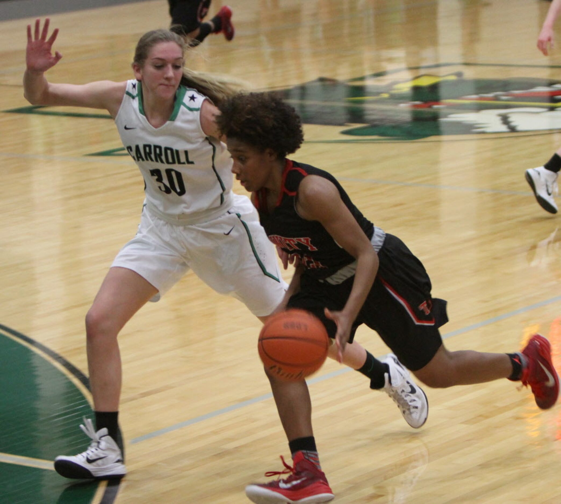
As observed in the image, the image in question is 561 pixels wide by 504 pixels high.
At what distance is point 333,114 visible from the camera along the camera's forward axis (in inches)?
873

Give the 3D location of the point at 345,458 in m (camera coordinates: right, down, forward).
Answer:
(0.23, 0.74, 7.42)

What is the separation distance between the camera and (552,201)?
13719 mm

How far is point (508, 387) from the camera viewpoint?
848cm

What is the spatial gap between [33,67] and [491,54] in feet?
71.7

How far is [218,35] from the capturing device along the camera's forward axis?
38062 mm

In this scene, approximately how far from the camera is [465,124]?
20141 mm

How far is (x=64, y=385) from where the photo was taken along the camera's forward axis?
920 cm

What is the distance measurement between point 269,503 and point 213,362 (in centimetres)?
314

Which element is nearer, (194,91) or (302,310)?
(302,310)

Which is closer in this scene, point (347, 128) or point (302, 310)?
point (302, 310)

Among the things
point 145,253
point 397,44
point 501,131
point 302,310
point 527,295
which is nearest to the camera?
point 302,310

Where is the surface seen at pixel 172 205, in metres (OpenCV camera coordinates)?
(-0.40, -0.17, 7.77)

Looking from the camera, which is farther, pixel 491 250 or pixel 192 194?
pixel 491 250

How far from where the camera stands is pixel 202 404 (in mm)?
8641

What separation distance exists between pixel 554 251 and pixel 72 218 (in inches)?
166

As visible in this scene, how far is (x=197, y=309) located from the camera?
36.9ft

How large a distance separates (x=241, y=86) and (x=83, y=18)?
1433 inches

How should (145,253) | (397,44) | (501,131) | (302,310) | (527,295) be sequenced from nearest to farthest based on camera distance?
(302,310) < (145,253) < (527,295) < (501,131) < (397,44)

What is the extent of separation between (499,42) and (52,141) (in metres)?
12.4

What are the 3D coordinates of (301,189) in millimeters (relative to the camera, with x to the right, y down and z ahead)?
(65, -195, 6414)

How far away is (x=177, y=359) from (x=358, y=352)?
211cm

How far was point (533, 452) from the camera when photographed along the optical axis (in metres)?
7.16
